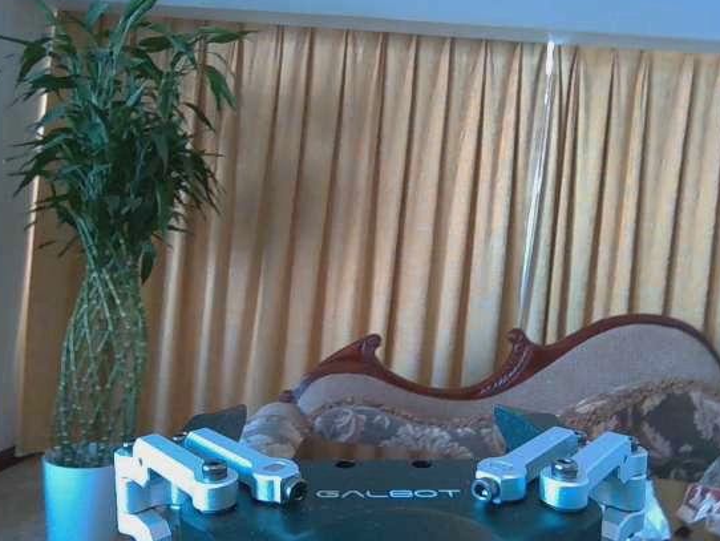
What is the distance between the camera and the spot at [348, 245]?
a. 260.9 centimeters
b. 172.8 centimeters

a.

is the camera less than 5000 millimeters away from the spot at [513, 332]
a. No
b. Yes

b.

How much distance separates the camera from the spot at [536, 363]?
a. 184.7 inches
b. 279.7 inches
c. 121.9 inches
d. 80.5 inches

d.

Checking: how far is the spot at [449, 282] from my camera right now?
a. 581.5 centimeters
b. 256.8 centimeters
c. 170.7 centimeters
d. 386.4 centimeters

b.

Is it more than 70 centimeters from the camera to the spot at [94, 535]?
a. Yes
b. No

a.

